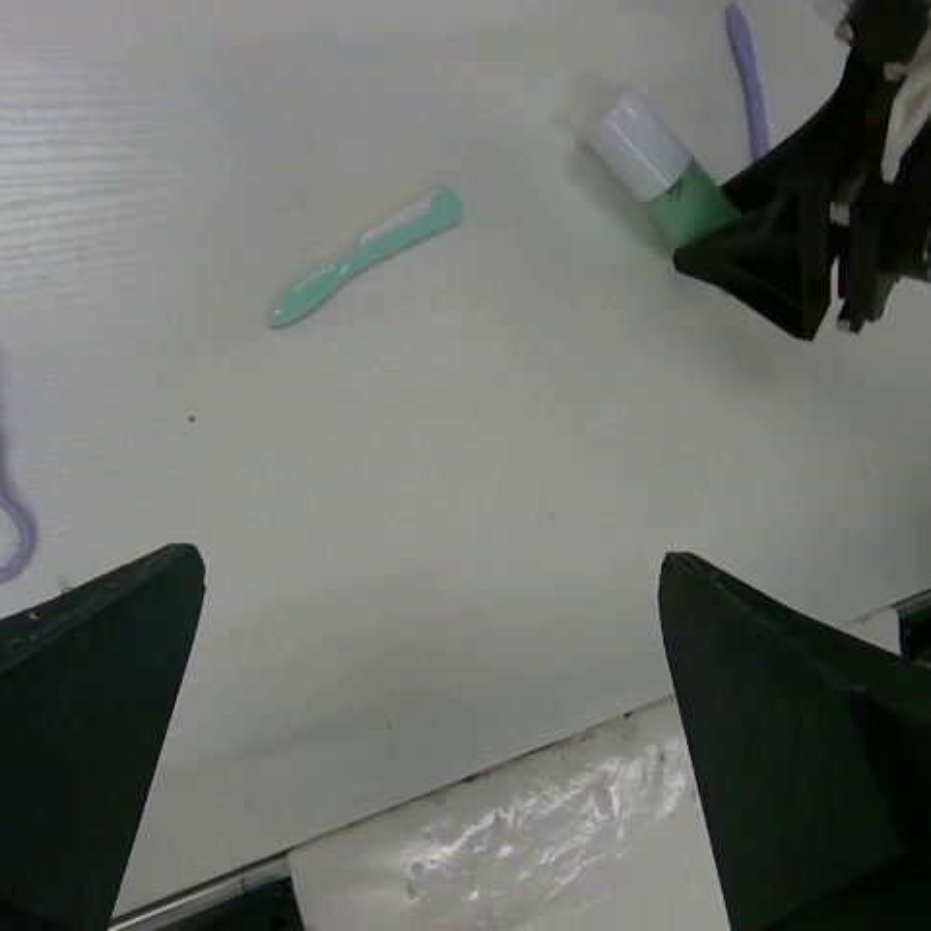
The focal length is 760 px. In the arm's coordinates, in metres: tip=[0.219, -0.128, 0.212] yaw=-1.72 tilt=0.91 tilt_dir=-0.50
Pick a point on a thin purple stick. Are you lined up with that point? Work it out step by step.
Thin purple stick: at (761, 117)
Where the gripper would land if it went straight down: (257, 495)
Error right in the image ≈ 0.270 m
Error up in the image ≈ 0.204 m
Image right, in the arm's axes = (cos(yaw), sin(yaw)) = (cos(-1.72), sin(-1.72)) = (-0.149, -0.989)
Image up, in the arm's axes = (-sin(yaw), cos(yaw)) = (0.989, -0.149)
Move = error right × image right + error up × image up = 0.270 × (-0.149, -0.989) + 0.204 × (0.989, -0.149) = (0.162, -0.297) m
Target = tip + move = (0.219, -0.128) + (0.162, -0.297) = (0.381, -0.425) m
Length of the move = √(0.162² + (-0.297)²) = 0.338 m
Lined up (within 0.02 m)? 0.338 ≥ 0.02, so no
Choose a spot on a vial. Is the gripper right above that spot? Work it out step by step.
Vial: at (687, 204)
Where the gripper would land if it went straight down: (257, 495)
Error right in the image ≈ 0.196 m
Error up in the image ≈ 0.140 m
Image right, in the arm's axes = (cos(yaw), sin(yaw)) = (cos(-1.72), sin(-1.72)) = (-0.149, -0.989)
Image up, in the arm's axes = (-sin(yaw), cos(yaw)) = (0.989, -0.149)
Move = error right × image right + error up × image up = 0.196 × (-0.149, -0.989) + 0.140 × (0.989, -0.149) = (0.109, -0.215) m
Target = tip + move = (0.219, -0.128) + (0.109, -0.215) = (0.328, -0.343) m
Length of the move = √(0.109² + (-0.215)²) = 0.241 m
Lined up (within 0.02 m)? 0.241 ≥ 0.02, so no
